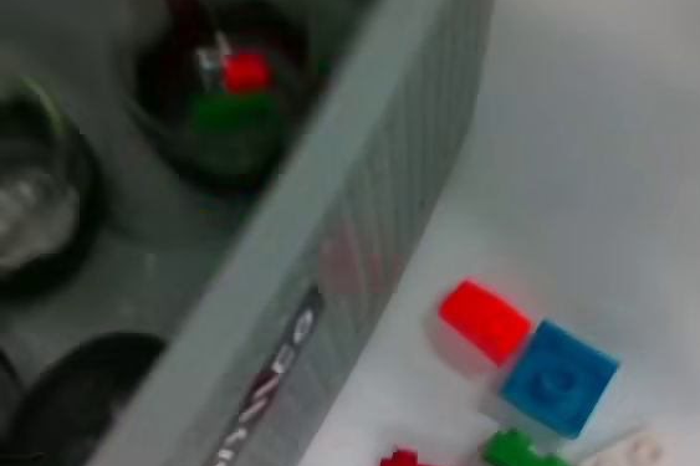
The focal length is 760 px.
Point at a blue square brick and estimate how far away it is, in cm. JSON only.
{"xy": [556, 384], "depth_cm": 27.6}
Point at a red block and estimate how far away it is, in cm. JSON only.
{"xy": [474, 311], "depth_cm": 28.0}
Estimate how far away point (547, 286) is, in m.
0.30
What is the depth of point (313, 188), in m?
0.14
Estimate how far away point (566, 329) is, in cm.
29.2
